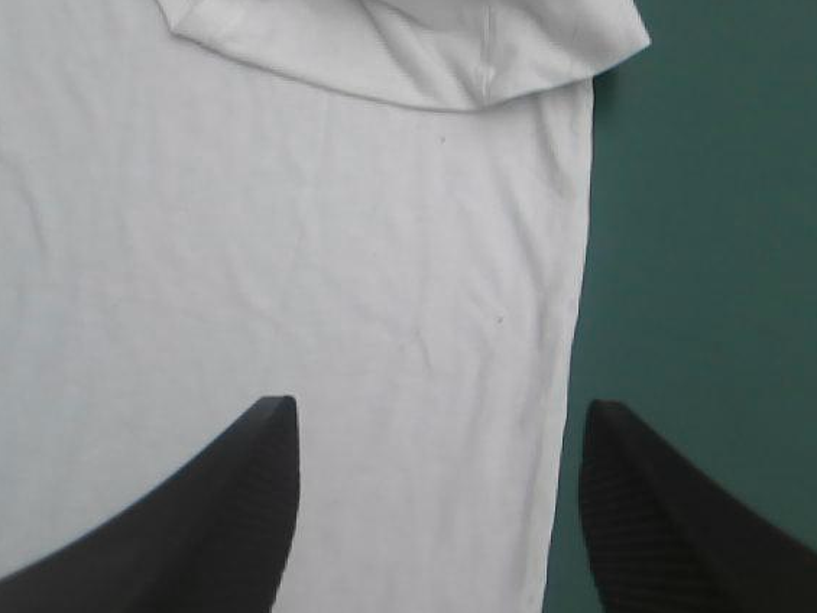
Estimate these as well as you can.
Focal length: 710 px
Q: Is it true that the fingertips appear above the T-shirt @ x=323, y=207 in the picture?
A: No.
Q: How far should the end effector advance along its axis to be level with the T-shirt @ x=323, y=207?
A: Estimated 10.5 in.
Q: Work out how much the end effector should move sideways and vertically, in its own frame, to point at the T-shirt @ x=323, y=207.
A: Go 2.4 in to the left and 1.4 in down.
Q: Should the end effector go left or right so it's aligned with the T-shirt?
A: Left, judging by the image.
